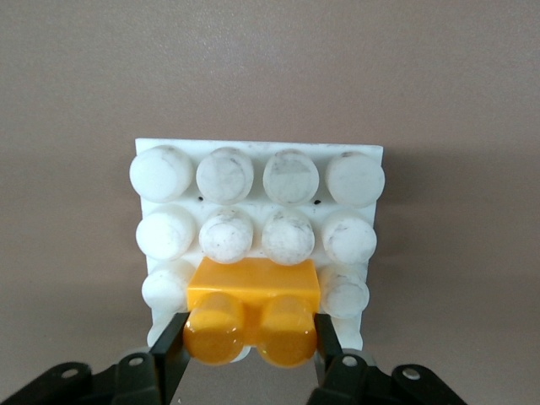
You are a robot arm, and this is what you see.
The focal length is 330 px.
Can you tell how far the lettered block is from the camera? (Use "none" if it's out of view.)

none

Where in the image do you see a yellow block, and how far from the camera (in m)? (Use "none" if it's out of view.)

(252, 287), 0.155 m

